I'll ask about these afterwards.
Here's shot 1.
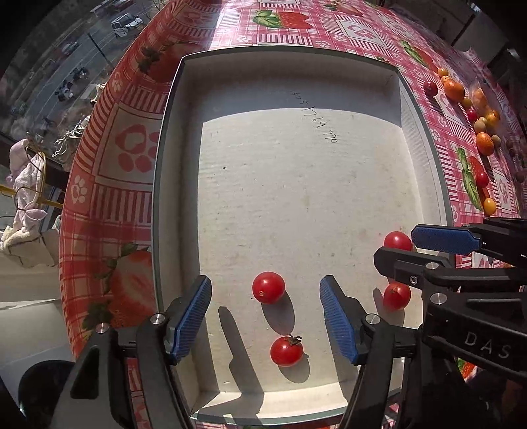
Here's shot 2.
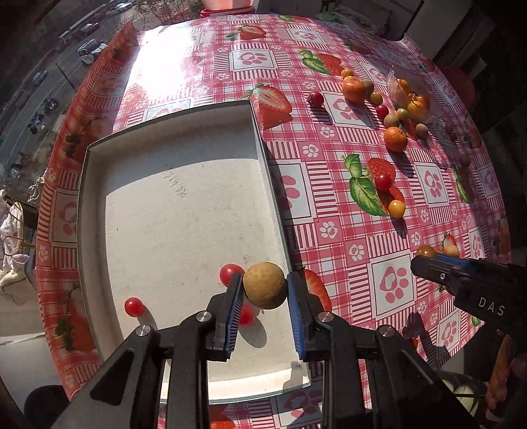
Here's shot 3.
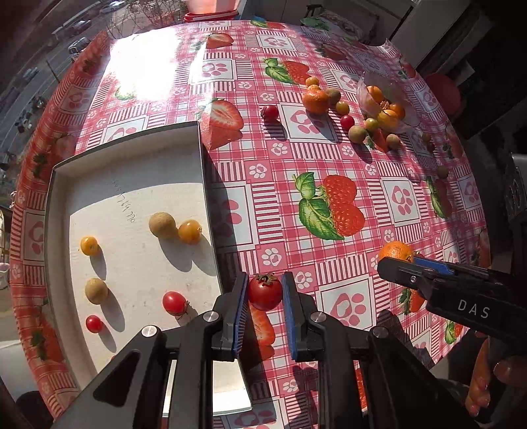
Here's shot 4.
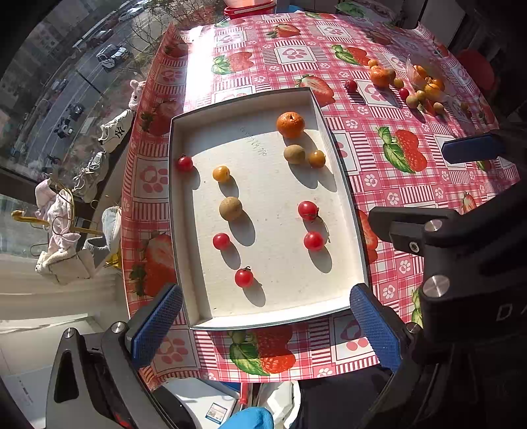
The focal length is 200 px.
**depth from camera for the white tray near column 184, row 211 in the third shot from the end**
Roughly 191 mm.

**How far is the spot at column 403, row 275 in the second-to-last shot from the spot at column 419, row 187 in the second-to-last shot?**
Roughly 225 mm.

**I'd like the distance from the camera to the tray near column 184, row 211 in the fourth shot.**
Roughly 259 mm.

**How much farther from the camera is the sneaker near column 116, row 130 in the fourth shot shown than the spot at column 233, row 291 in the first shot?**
568 mm.

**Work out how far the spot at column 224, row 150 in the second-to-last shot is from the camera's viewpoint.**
Roughly 218 mm.

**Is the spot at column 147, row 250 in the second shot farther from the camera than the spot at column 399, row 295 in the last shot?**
No.

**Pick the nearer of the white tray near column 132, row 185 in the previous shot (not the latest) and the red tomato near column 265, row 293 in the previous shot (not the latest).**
The red tomato.

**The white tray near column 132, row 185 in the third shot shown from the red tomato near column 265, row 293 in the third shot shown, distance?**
Roughly 185 mm.

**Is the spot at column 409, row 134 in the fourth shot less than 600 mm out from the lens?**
Yes.

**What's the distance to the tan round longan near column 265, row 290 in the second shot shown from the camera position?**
Roughly 105 mm.

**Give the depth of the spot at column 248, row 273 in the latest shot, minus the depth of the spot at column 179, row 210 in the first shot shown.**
85 mm.

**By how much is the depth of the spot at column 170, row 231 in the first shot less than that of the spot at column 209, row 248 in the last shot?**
126 mm.

